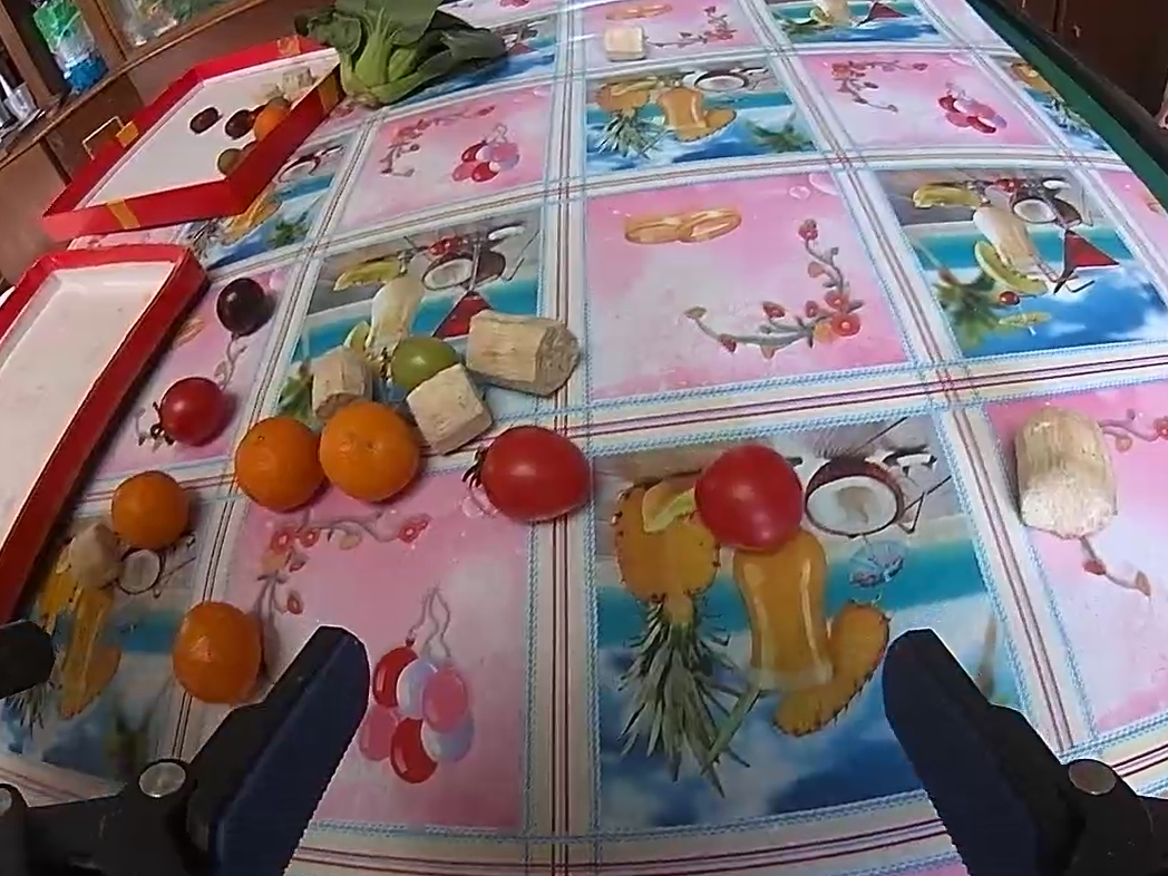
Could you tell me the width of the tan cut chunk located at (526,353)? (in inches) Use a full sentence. The tan cut chunk located at (526,353) is roughly 1.0 inches across.
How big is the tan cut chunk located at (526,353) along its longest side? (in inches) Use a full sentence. In the real world, the longest dimension of the tan cut chunk located at (526,353) is about 1.6 inches.
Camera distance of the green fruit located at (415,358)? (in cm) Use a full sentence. Seen from the camera, the green fruit located at (415,358) lies at a depth of 25.4 centimeters.
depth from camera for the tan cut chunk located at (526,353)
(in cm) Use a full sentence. From the lens, the tan cut chunk located at (526,353) is about 24.0 centimeters away.
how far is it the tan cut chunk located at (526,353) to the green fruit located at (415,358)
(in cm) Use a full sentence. The estimated distance from the green fruit located at (415,358) to the tan cut chunk located at (526,353) is 4.8 centimeters.
